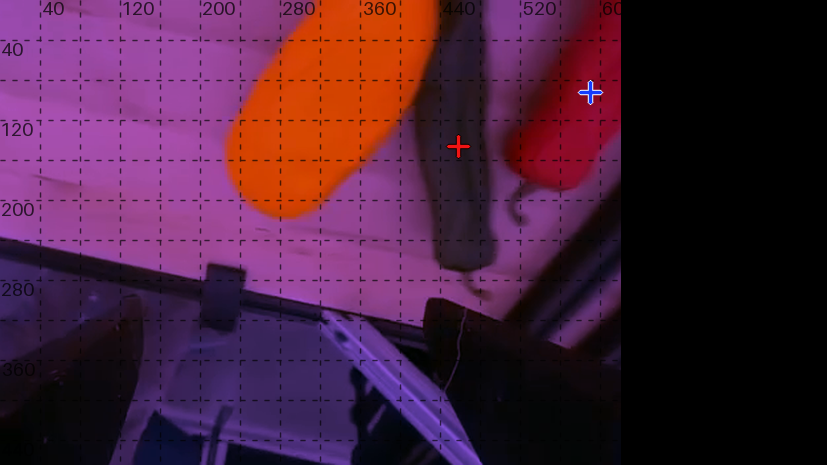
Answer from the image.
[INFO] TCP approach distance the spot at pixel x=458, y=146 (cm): 8.3
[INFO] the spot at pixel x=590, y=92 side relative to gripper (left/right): right
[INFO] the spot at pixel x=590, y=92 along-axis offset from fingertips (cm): 6.9
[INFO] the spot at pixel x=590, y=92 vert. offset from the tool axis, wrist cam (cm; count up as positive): 5.3
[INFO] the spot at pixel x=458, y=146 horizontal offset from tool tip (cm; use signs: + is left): -7.5
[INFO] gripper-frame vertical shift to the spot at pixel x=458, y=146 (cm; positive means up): 3.1
